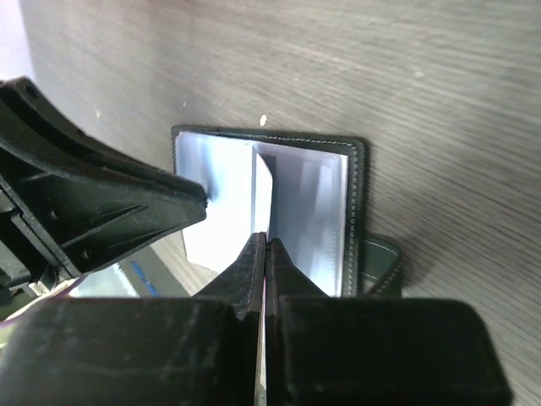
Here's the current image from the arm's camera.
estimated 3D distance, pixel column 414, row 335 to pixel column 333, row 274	12.7 centimetres.
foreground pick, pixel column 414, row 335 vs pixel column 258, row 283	Pixel column 414, row 335.
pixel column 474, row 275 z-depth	11.3 centimetres.
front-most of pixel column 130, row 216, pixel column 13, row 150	Pixel column 13, row 150.
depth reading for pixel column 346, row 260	14.9 centimetres.
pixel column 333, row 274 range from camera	15.7 centimetres.
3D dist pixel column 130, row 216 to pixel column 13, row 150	6.3 centimetres.
